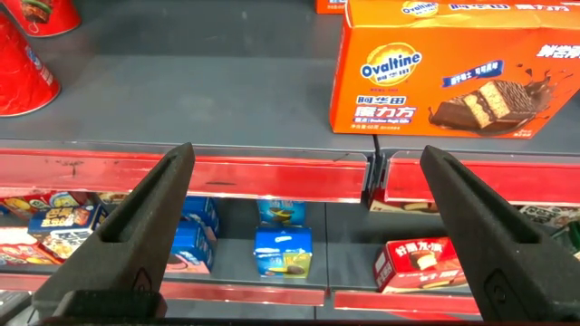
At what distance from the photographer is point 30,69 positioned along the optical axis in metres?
0.25

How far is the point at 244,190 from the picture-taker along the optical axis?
0.25 m

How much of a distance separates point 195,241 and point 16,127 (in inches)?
9.99

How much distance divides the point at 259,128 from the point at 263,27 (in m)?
0.17

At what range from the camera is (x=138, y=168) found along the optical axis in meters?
0.23

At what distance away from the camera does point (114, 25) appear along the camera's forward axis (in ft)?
1.15

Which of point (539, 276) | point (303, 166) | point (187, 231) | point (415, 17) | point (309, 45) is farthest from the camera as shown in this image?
point (187, 231)

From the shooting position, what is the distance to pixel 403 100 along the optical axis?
212 mm

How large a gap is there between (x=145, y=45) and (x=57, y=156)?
15.9 cm

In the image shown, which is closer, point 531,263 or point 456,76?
point 531,263

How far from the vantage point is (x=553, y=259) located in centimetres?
7.2

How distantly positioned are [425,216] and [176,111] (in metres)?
0.52

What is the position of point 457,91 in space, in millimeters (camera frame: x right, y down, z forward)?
(117, -50, 204)

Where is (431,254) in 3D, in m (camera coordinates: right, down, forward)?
(0.218, 0.138, 0.449)

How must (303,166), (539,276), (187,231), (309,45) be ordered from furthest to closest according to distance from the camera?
(187,231) → (309,45) → (303,166) → (539,276)

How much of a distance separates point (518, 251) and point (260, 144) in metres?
0.18

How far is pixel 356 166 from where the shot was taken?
0.757 feet

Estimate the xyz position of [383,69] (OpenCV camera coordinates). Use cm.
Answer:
(6.2, -6.2, 19.3)

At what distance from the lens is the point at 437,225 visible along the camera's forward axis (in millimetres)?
584

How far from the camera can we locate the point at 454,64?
7.42 inches

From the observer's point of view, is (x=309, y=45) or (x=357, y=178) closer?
(x=357, y=178)

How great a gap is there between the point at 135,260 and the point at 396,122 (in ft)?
0.67

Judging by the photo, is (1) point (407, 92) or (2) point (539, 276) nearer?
(2) point (539, 276)
